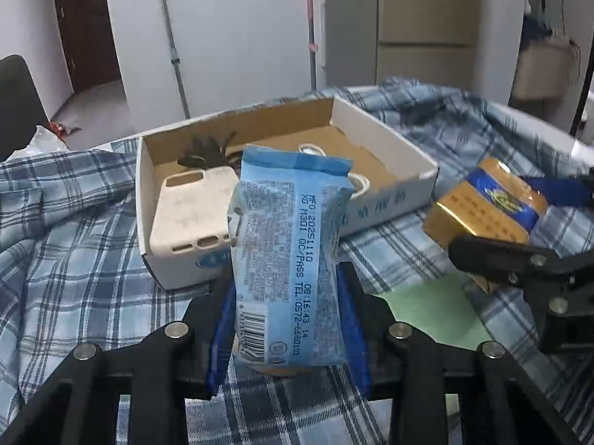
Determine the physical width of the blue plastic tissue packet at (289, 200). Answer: 3.6 cm
